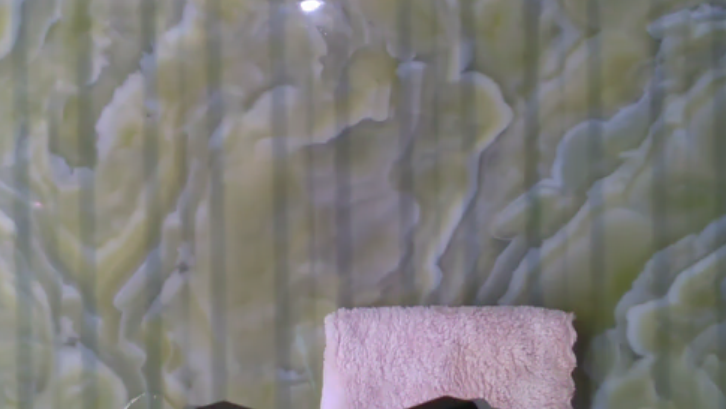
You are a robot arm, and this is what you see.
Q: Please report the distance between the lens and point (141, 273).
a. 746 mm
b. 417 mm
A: b
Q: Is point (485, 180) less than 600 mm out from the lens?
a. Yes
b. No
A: a
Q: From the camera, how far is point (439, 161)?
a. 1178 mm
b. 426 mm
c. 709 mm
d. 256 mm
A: b
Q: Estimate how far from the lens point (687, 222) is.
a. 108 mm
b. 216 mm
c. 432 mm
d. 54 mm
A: c
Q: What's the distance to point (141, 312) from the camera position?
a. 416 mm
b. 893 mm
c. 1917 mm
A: a
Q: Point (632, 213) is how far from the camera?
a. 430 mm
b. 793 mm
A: a
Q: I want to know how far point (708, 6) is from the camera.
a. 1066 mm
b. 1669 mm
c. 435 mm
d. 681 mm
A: c
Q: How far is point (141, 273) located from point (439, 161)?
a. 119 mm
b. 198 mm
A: b
